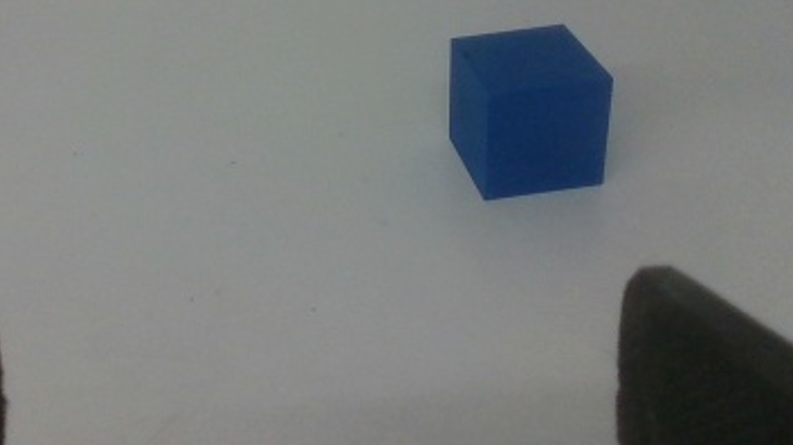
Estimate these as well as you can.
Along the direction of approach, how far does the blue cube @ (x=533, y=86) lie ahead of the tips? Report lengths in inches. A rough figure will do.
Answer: 11 in
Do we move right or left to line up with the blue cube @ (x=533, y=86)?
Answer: right
